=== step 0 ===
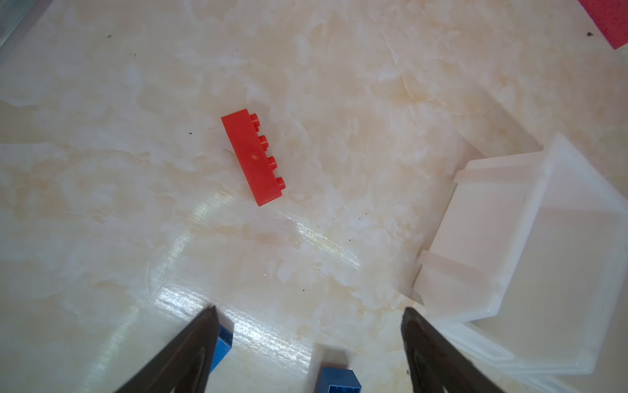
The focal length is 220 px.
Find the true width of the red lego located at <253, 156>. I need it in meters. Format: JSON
{"result_m": 0.020}
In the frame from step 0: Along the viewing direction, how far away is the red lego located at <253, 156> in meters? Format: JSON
{"result_m": 0.159}
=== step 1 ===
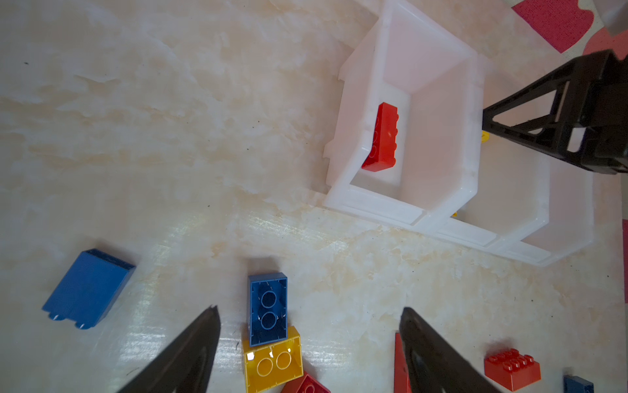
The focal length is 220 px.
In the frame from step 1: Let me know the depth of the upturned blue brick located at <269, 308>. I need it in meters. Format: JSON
{"result_m": 0.187}
